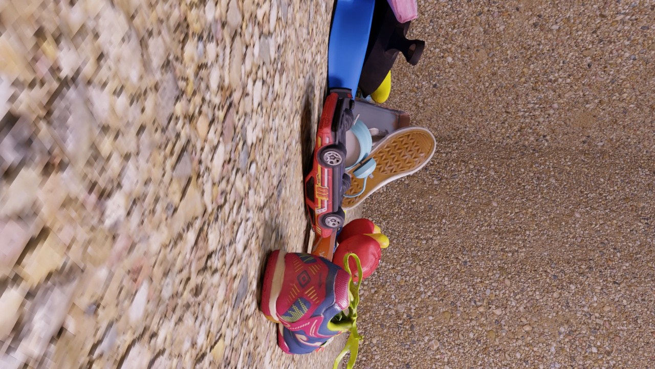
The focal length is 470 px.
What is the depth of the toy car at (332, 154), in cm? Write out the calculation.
Edge pixels: (342, 89), (319, 235)
Physical size across the line of sight ≈ 18.6 cm
Apparent size = √((342 − 319)² + (235 − 89)²) = 148 px
Distance from the camera = focal length × physical size / apparent size = 470 × 18.6 / 148 = 59.1 cm
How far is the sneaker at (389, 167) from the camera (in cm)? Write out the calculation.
Edge pixels: (342, 202), (435, 147)
Physical size across the line of sight ≈ 20.5 cm
Apparent size = √((435 − 342)² + (202 − 147)²) = 108 px
Distance from the camera = focal length × physical size / apparent size = 470 × 20.5 / 108 = 89.2 cm
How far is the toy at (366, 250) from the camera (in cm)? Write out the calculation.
Edge pixels: (377, 225), (341, 267)
Physical size across the line of sight ≈ 13.1 cm
Apparent size = √((377 − 341)² + (267 − 225)²) = 55 px
Distance from the camera = focal length × physical size / apparent size = 470 × 13.1 / 55 = 111.9 cm
